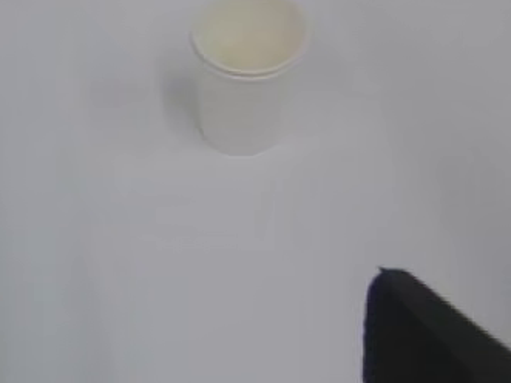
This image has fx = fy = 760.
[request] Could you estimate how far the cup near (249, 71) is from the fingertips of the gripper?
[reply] 311 mm
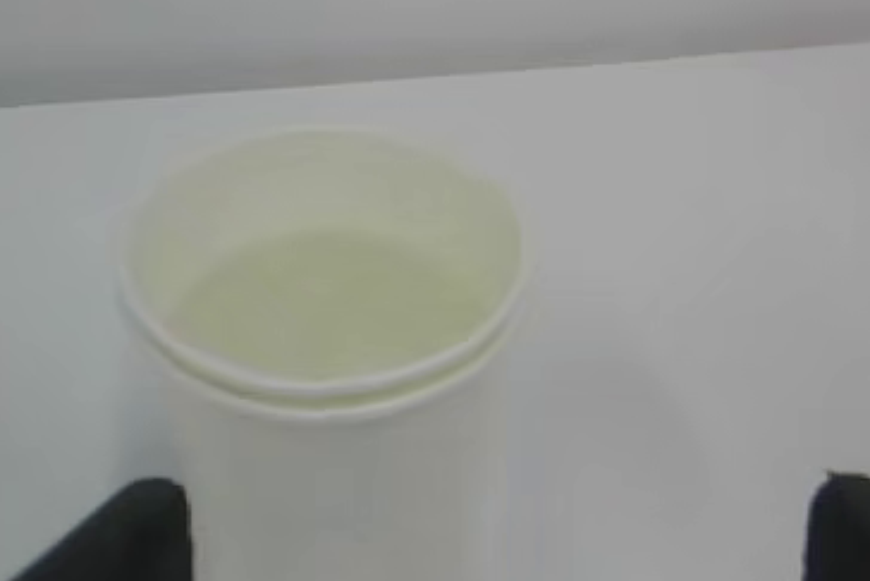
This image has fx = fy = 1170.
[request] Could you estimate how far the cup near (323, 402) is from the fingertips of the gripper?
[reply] 60 mm
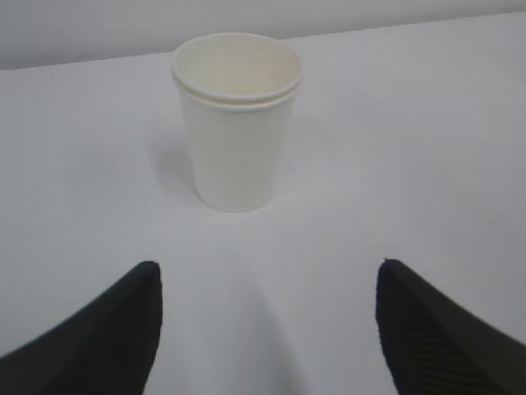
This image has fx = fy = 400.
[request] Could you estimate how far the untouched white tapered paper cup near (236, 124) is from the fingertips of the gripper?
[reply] 98 mm
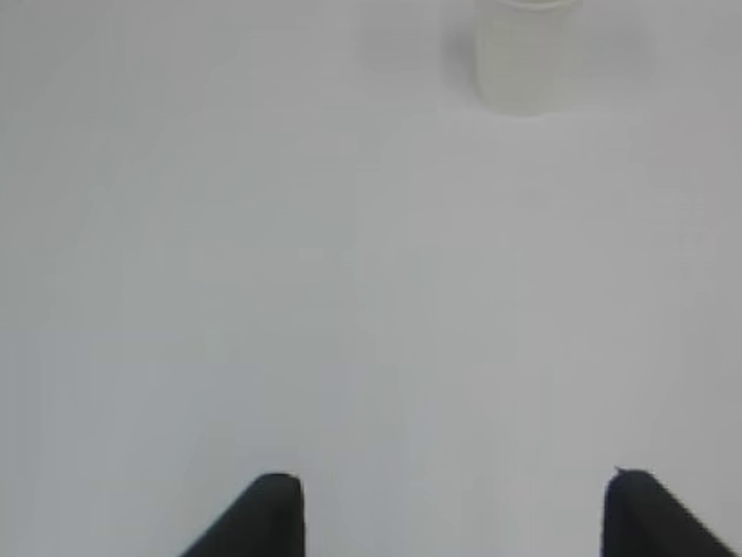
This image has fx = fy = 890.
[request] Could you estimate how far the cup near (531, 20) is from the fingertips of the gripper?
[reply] 403 mm
